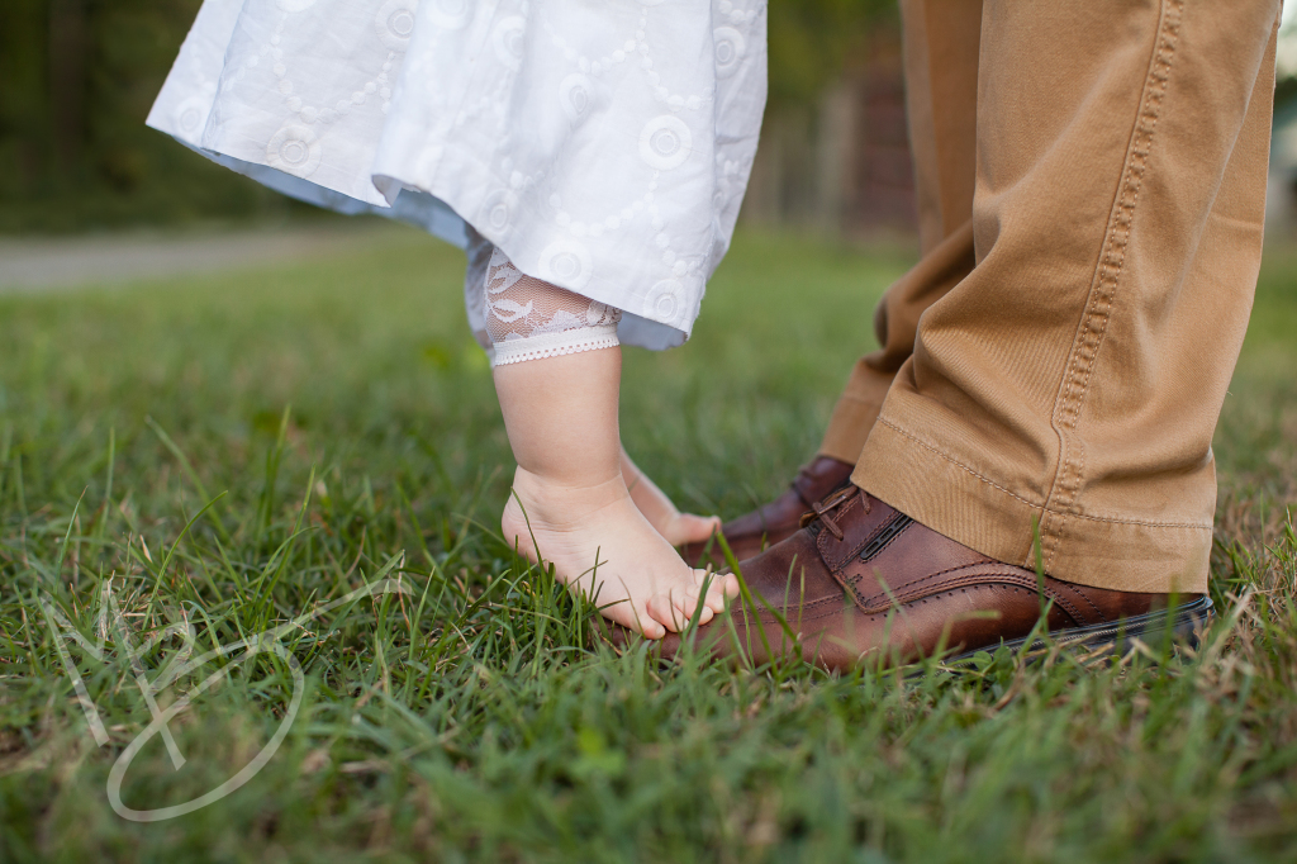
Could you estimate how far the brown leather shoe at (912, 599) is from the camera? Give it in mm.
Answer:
530
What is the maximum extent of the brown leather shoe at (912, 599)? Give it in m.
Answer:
0.280
